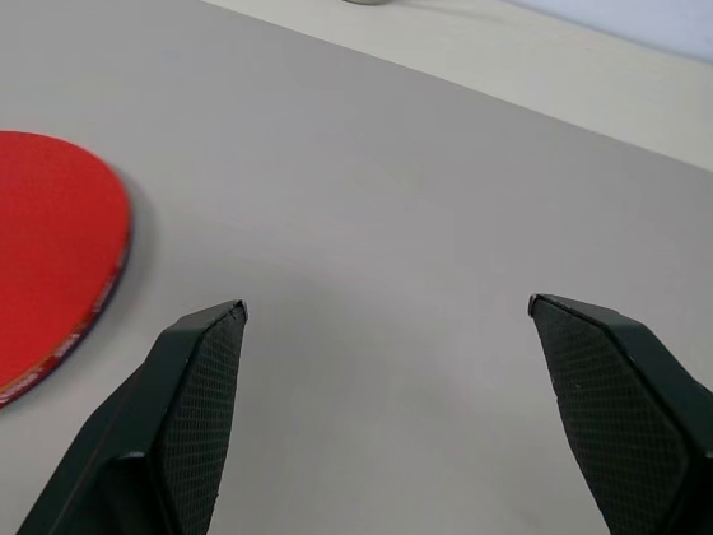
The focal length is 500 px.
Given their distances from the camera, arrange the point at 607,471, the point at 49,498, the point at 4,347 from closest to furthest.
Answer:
the point at 49,498, the point at 607,471, the point at 4,347

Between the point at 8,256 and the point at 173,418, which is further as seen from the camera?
the point at 8,256

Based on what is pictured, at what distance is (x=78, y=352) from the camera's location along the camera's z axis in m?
0.206

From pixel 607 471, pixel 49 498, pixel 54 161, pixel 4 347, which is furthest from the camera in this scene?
pixel 54 161

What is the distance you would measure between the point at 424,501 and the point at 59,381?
0.490ft

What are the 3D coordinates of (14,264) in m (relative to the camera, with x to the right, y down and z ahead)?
(-0.158, -0.001, 0.223)

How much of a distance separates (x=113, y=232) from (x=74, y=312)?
4.9cm

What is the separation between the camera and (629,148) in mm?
422

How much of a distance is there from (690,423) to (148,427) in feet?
0.221

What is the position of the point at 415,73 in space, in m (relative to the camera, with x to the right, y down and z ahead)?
(0.049, -0.162, 0.422)

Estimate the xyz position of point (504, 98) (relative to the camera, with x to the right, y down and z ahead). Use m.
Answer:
(0.127, -0.144, 0.434)

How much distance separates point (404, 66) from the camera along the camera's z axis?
42.4 cm

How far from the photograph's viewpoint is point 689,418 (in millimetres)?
64

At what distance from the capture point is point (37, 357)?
19.5cm

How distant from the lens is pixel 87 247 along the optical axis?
235mm

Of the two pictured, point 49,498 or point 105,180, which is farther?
point 105,180

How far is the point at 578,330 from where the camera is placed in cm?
8.7

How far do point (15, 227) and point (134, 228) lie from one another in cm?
5.5

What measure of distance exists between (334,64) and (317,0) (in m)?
0.121

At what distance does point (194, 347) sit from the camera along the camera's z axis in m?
0.074

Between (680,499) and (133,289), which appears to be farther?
(133,289)

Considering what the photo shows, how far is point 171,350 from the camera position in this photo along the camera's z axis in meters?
0.074

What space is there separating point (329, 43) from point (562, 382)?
1.302 ft
